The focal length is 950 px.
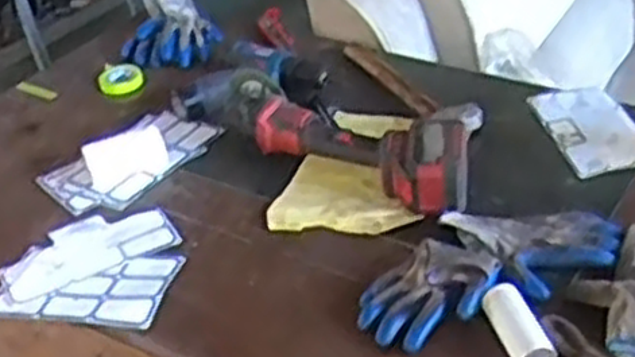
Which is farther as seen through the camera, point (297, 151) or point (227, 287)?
point (297, 151)

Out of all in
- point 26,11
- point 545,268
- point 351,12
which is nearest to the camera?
point 545,268

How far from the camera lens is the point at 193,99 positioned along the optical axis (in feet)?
4.579

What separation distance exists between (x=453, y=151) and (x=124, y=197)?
1.494 feet

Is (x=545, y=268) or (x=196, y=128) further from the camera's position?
(x=196, y=128)

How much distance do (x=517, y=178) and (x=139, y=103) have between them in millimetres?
650

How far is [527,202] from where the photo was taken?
111.9 cm

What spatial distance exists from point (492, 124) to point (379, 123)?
154 mm

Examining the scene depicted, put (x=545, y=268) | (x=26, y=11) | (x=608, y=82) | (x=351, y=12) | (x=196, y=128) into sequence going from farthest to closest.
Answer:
(x=26, y=11) → (x=608, y=82) → (x=351, y=12) → (x=196, y=128) → (x=545, y=268)

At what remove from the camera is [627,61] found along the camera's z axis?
206.4cm

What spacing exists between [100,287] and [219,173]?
0.260 meters

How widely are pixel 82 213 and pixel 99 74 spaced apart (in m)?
0.372

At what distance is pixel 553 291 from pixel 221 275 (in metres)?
0.382

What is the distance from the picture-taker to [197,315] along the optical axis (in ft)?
3.523

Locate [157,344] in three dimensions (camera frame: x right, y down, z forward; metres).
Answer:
(-0.172, 0.179, 1.049)

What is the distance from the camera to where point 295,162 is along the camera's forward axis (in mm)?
1290

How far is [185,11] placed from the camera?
1601 mm

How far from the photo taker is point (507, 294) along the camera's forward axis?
984 millimetres

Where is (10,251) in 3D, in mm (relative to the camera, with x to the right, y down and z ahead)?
(-382, 90, 1220)

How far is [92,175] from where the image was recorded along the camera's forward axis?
1.312 meters

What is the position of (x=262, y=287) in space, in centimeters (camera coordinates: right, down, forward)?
(-6.2, 12.5, 109.5)

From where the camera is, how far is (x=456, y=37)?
1628mm

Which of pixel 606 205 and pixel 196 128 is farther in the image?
pixel 196 128
